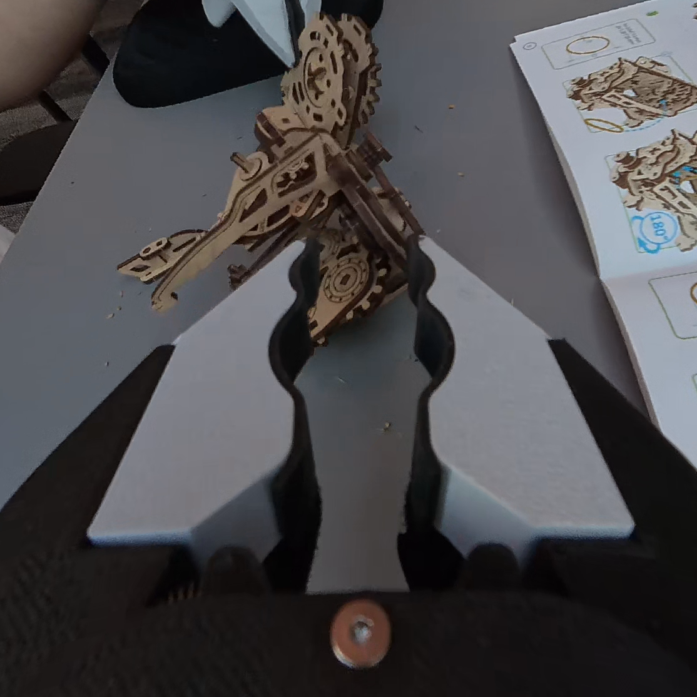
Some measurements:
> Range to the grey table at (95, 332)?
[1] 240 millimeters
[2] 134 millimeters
1
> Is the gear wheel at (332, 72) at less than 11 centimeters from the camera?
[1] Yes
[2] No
2
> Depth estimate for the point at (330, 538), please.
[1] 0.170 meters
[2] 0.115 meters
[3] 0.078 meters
1
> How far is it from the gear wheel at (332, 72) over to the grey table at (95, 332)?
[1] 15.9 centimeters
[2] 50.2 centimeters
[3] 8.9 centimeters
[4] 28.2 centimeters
1
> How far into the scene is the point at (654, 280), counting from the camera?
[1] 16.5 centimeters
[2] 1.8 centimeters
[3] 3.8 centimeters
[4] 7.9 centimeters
1
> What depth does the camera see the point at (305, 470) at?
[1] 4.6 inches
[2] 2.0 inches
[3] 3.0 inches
3
